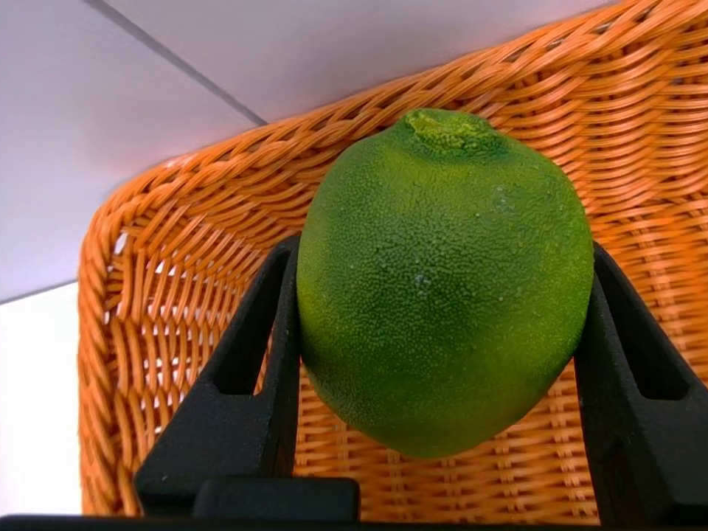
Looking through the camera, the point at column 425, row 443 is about 100 millimetres away.
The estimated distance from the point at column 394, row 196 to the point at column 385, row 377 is 34 millimetres.
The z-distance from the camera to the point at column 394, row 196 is 87 millimetres.
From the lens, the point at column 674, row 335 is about 174 millimetres away.
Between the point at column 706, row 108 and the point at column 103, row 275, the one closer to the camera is the point at column 706, row 108.
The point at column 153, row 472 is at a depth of 71 millimetres.
